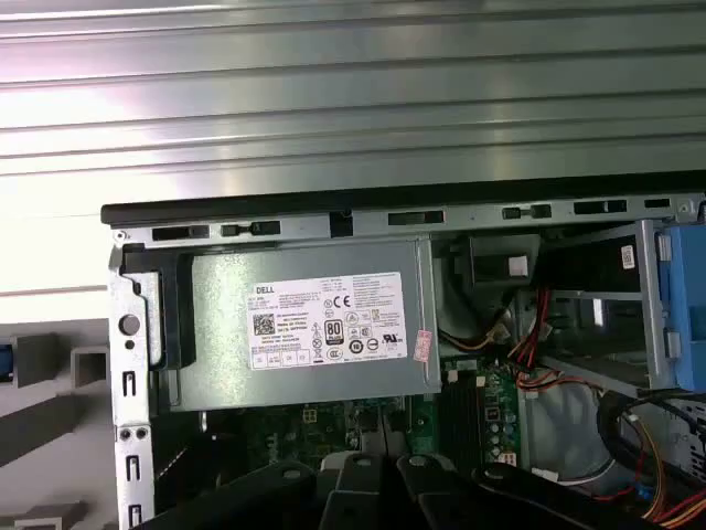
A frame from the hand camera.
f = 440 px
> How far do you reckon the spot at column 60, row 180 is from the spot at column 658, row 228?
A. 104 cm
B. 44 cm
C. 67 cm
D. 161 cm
B. 44 cm
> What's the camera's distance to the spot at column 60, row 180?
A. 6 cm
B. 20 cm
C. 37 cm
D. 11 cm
C. 37 cm
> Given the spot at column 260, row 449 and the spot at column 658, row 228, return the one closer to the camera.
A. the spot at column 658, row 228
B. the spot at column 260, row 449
A. the spot at column 658, row 228
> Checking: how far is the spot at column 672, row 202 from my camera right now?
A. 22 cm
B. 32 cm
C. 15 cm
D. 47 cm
A. 22 cm
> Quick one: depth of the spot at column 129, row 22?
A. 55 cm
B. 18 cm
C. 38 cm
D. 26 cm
C. 38 cm
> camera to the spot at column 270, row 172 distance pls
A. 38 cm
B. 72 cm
A. 38 cm
